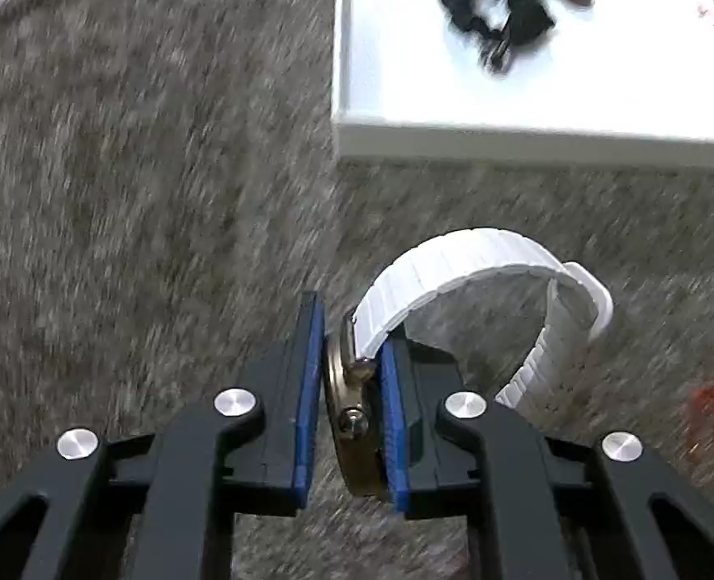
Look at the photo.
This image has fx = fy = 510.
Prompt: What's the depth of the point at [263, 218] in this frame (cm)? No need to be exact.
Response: About 22 cm.

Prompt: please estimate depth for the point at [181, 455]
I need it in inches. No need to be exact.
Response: That's 3 in.

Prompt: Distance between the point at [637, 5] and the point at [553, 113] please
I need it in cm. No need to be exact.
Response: Estimated: 13 cm.

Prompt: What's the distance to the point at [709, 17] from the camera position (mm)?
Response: Roughly 257 mm.

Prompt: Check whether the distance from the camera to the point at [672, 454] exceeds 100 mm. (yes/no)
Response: Yes

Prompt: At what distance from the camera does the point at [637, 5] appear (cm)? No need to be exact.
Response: Depth: 26 cm.

